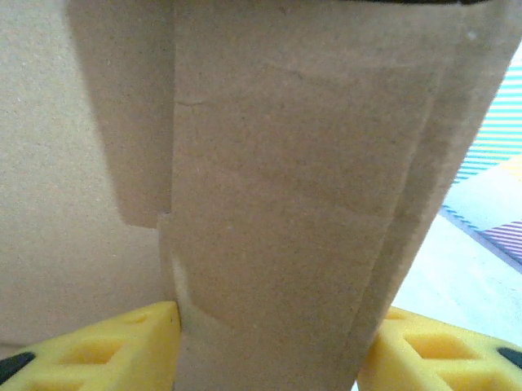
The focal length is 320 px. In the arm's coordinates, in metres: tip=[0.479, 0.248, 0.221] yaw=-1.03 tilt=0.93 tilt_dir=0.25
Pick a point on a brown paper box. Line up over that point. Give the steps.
Brown paper box: at (329, 116)
Spot straight below the gripper: (262, 317)
Error right in the picture ≈ -0.009 m (measured parallel to the ground, though from here the point appears right of the landing spot)
Error up in the picture ≈ 0.029 m
Picture right, in the arm's axes = (cos(yaw), sin(yaw)) = (cos(-1.03), sin(-1.03)) = (0.515, -0.857)
Picture up, in the arm's axes = (-sin(yaw), cos(yaw)) = (0.857, 0.515)
Move = error right × picture right + error up × picture up = -0.009 × (0.515, -0.857) + 0.029 × (0.857, 0.515) = (0.020, 0.023) m
Goal = tip + move = (0.479, 0.248) + (0.020, 0.023) = (0.499, 0.271) m
Distance to move = √(0.020² + 0.023²) = 0.030 m
Lined up before the move (within 0.02 m)? 0.030 ≥ 0.02, so no
